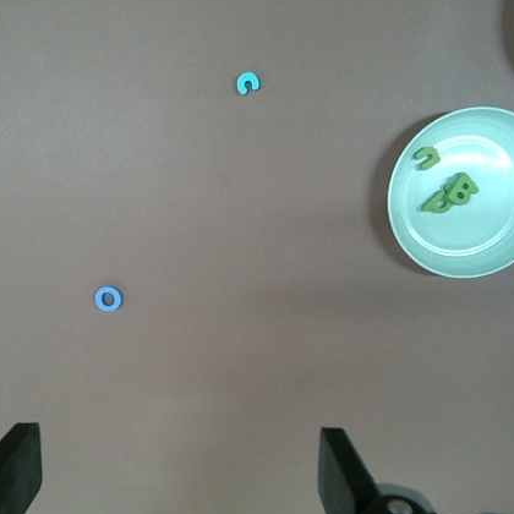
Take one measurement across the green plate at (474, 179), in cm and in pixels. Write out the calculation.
True size ≈ 19.7 cm
Edge pixels: (473, 108), (473, 275)
Size in the image = 275 − 108 = 167 px
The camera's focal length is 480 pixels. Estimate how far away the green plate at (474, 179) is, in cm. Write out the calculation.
Distance = focal length × true size ÷ size in the image = 480 × 19.7 ÷ 167 = 56.6 cm
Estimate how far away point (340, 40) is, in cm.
54.0
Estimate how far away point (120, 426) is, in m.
0.652
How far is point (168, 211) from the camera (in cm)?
58.6
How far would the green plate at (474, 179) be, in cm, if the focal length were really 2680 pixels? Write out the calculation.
Distance = focal length × true size ÷ size in the image = 2680 × 19.7 ÷ 167 = 316.1 cm
